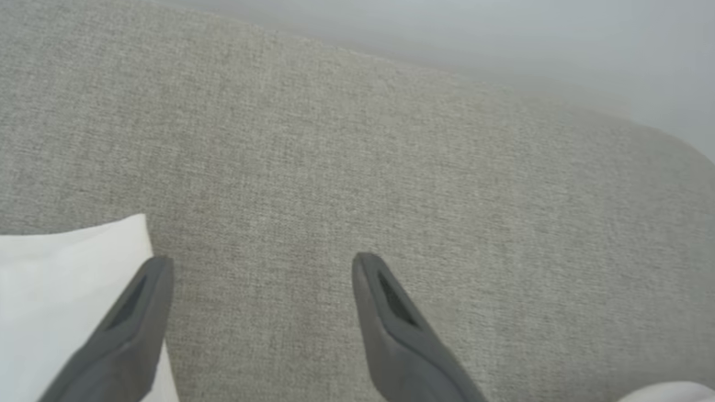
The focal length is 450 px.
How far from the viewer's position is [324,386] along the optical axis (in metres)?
0.131

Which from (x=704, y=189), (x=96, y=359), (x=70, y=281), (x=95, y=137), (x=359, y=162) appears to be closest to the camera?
(x=96, y=359)

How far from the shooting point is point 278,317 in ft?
0.442

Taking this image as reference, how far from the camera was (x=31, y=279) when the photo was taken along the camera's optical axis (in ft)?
0.354

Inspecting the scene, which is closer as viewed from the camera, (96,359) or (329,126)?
(96,359)

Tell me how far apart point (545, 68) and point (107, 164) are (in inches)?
13.47

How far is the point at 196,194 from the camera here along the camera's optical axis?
142 millimetres

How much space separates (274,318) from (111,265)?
0.051 meters

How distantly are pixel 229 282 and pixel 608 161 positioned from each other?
182 millimetres

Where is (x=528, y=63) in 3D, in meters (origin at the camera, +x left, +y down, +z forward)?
(-0.126, -0.102, 0.379)

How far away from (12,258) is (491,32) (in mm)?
333

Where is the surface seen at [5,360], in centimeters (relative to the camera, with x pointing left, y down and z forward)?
(8.7, 3.9, 9.6)

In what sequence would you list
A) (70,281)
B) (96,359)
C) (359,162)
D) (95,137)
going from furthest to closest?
(359,162) > (95,137) > (70,281) > (96,359)

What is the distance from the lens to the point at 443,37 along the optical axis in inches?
14.01

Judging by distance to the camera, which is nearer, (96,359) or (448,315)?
(96,359)

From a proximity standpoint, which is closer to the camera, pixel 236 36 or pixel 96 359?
pixel 96 359

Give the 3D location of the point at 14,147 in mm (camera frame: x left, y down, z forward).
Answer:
(106, -18, 127)

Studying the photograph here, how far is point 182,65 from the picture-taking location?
165 millimetres

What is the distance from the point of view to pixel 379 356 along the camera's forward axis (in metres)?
0.089

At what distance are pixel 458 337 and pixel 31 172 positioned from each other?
0.483 feet

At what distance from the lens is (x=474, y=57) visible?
1.221 feet

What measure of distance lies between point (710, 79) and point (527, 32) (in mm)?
157

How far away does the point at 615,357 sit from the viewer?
0.584 feet
